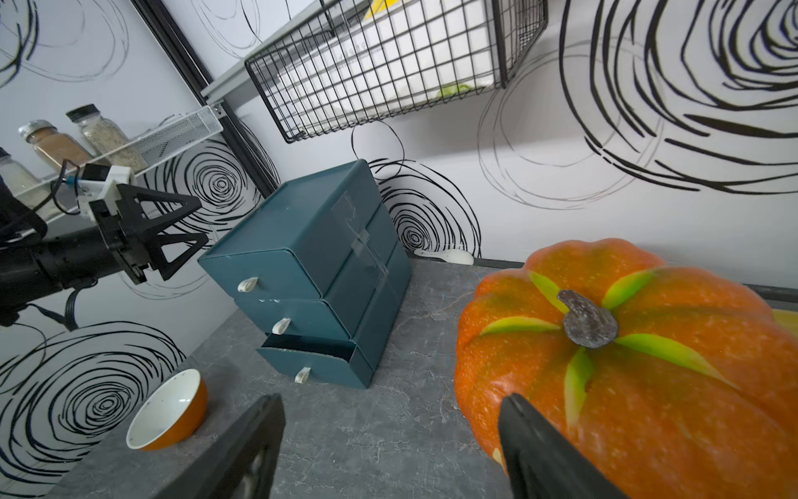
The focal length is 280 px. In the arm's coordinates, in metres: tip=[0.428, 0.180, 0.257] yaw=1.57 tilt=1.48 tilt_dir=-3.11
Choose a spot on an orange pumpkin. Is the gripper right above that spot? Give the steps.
Orange pumpkin: pixel (658, 368)
Going straight down, the gripper lands: below the picture
Error right in the picture ≈ 0.129 m
Error up in the picture ≈ 0.055 m
Picture right, in the arm's axes = (cos(yaw), sin(yaw)) = (cos(1.57), sin(1.57)) = (0.001, 1.000)
Picture up, in the arm's axes = (-sin(yaw), cos(yaw)) = (-1.000, 0.001)
Move = error right × picture right + error up × picture up = 0.129 × (0.001, 1.000) + 0.055 × (-1.000, 0.001) = (-0.055, 0.129) m
Target = tip + move = (0.428, 0.180) + (-0.055, 0.129) = (0.373, 0.309) m
Distance to move = √((-0.055)² + 0.129²) = 0.140 m
Lined up (within 0.02 m)? 0.140 ≥ 0.02, so no
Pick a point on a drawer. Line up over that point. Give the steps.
Drawer: pixel (336, 362)
Going straight down, the gripper lands: below the picture
Error right in the picture ≈ -0.151 m
Error up in the picture ≈ 0.179 m
Picture right, in the arm's axes = (cos(yaw), sin(yaw)) = (cos(1.57), sin(1.57)) = (0.001, 1.000)
Picture up, in the arm's axes = (-sin(yaw), cos(yaw)) = (-1.000, 0.001)
Move = error right × picture right + error up × picture up = -0.151 × (0.001, 1.000) + 0.179 × (-1.000, 0.001) = (-0.179, -0.151) m
Target = tip + move = (0.428, 0.180) + (-0.179, -0.151) = (0.249, 0.029) m
Distance to move = √((-0.179)² + (-0.151)²) = 0.234 m
Lined up before the move (within 0.02 m)? 0.234 ≥ 0.02, so no
